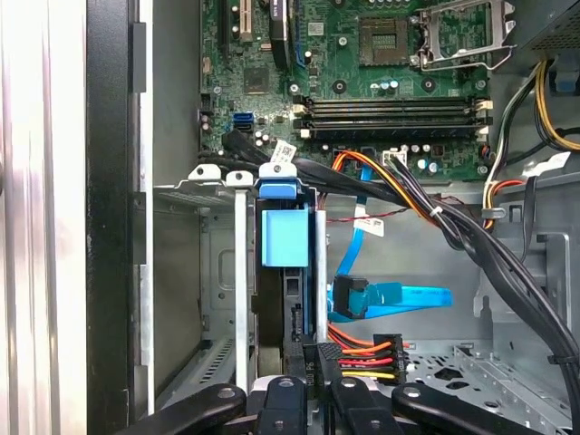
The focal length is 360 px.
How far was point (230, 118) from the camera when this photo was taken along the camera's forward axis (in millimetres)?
313

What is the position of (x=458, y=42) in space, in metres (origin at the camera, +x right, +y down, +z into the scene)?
(0.146, -0.153, 0.305)

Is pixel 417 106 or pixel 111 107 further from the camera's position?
pixel 417 106

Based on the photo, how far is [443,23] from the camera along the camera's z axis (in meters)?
0.306

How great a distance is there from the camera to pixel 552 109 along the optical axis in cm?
31.1

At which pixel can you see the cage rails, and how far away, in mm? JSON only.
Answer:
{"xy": [240, 272], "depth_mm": 171}

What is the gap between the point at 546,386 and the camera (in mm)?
240

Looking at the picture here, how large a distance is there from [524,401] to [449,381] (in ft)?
0.181

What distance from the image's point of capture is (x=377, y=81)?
1.014 ft

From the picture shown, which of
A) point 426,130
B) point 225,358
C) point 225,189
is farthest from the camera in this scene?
point 426,130

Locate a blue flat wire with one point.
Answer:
(399, 296)

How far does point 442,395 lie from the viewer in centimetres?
10.7

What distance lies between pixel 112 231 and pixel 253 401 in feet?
0.309

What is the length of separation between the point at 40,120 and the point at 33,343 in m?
0.214

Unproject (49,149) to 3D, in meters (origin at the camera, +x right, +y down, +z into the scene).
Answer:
(-0.229, -0.069, 0.341)

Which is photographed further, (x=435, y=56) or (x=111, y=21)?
(x=435, y=56)

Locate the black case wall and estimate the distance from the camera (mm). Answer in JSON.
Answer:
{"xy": [113, 218], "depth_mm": 154}

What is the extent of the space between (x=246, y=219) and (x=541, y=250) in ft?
0.894

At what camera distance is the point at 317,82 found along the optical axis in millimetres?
311

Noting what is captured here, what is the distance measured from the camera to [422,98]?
0.299 metres
